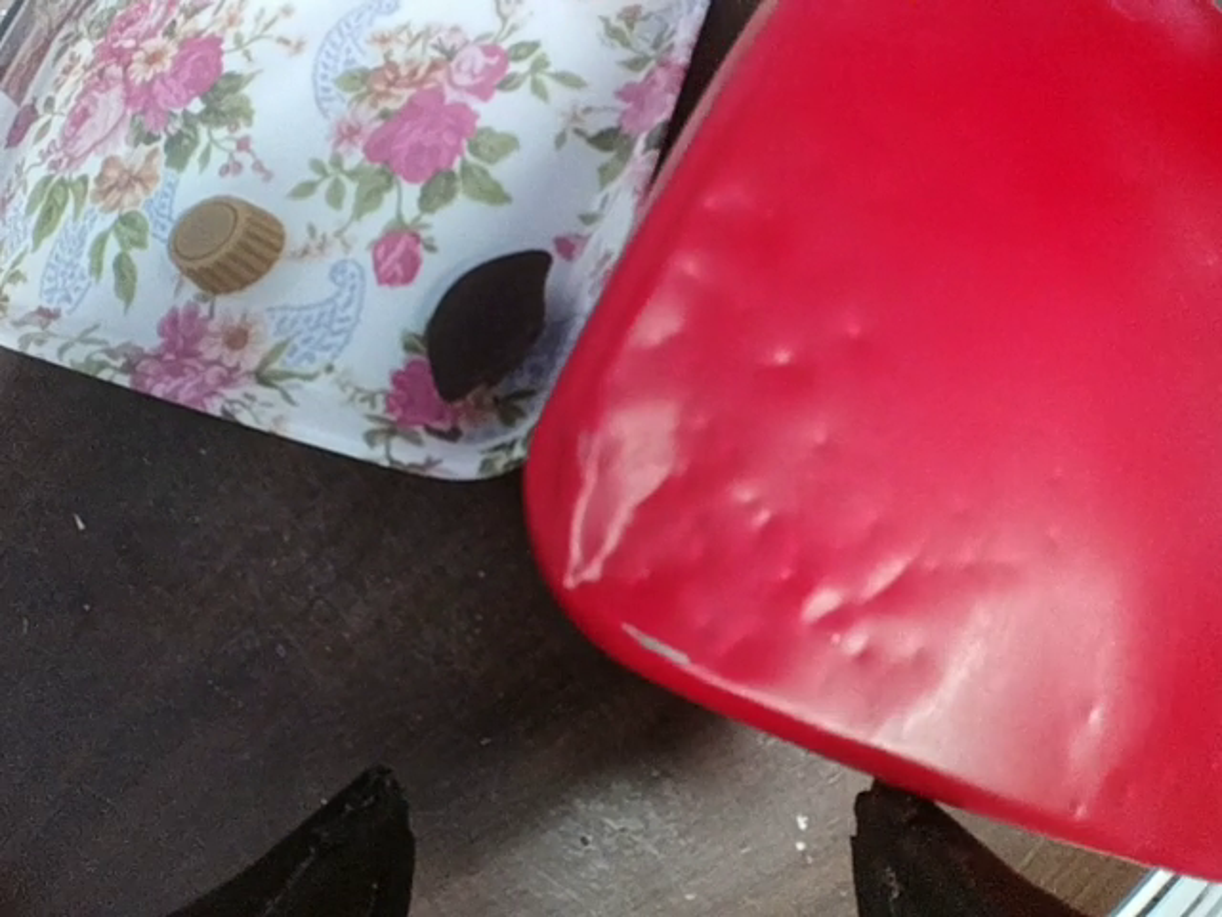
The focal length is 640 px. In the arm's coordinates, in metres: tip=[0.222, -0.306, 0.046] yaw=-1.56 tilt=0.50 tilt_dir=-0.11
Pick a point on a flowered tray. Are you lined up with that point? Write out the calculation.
Flowered tray: at (422, 138)
Spot straight below the gripper: (622, 737)
Error right in the picture ≈ -0.047 m
Error up in the picture ≈ 0.131 m
Picture right, in the arm's axes = (cos(yaw), sin(yaw)) = (cos(-1.56), sin(-1.56)) = (0.011, -1.000)
Picture up, in the arm's axes = (-sin(yaw), cos(yaw)) = (1.000, 0.011)
Move = error right * picture right + error up * picture up = -0.047 * (0.011, -1.000) + 0.131 * (1.000, 0.011) = (0.130, 0.048) m
Target = tip + move = (0.222, -0.306) + (0.130, 0.048) = (0.352, -0.258) m
Distance to move = sqrt(0.130^2 + 0.048^2) = 0.139 m
Lined up (within 0.02 m)? 0.139 >= 0.02, so no
